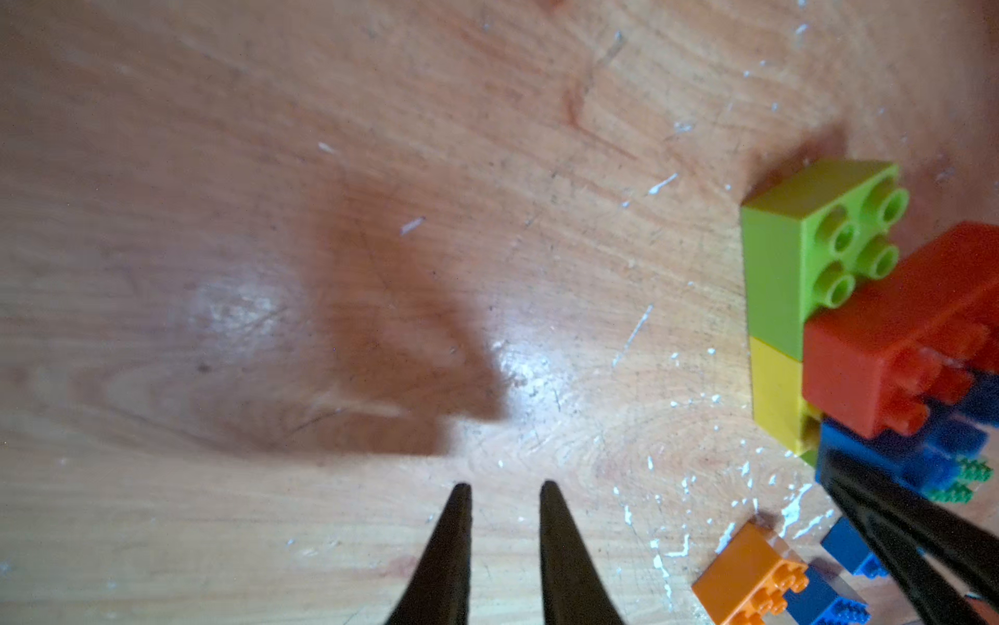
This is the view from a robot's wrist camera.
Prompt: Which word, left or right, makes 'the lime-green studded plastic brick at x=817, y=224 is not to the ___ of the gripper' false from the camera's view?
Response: Right

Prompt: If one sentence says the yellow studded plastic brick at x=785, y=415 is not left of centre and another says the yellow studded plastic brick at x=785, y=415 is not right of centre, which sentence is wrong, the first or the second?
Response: The second

